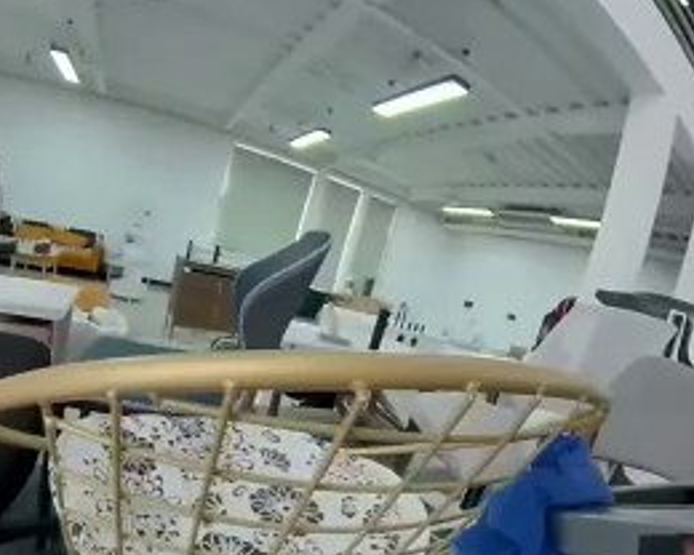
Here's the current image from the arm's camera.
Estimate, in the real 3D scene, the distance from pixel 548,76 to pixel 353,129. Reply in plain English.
Best guess: 9 ft.
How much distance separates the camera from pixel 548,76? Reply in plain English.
Its depth is about 9 ft.
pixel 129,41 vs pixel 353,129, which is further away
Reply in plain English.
Looks like pixel 353,129.
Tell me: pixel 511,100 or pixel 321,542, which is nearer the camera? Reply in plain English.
Pixel 321,542.
